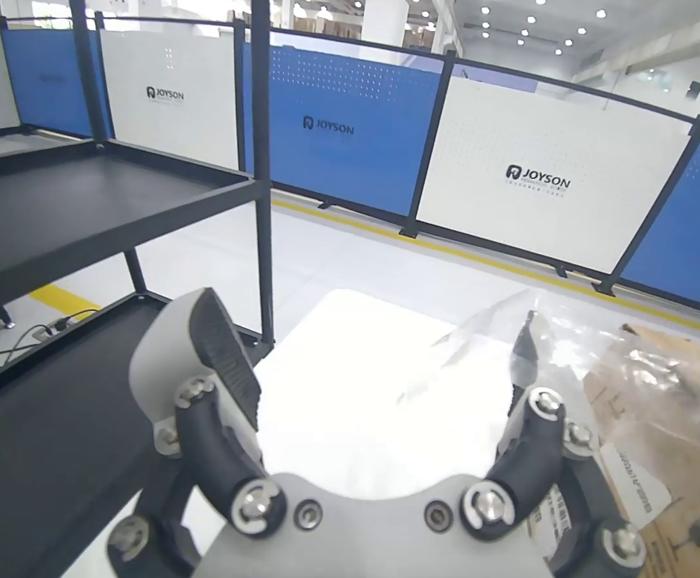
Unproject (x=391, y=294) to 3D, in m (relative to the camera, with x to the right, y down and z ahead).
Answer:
(0.232, 0.031, 1.709)

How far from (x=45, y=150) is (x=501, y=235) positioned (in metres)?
2.384

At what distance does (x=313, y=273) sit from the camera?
178.4 centimetres

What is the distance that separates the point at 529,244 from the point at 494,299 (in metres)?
0.706

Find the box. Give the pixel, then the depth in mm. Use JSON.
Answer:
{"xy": [682, 511], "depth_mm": 112}

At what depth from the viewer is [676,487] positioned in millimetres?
118

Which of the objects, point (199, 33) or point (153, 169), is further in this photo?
point (199, 33)

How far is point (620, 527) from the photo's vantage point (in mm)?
57

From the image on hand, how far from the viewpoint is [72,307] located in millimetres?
1296

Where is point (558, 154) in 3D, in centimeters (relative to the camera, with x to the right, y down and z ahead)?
(132.0, -86.1, 185.5)

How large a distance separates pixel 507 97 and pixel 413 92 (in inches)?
22.76

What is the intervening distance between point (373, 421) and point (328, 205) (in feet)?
8.324

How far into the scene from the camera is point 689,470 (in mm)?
114

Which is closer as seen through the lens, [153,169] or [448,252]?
[153,169]

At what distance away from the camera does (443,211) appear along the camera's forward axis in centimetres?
230.1

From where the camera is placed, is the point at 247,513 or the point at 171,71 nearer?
the point at 247,513

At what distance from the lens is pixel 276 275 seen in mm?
1703

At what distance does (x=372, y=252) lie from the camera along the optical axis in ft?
6.993
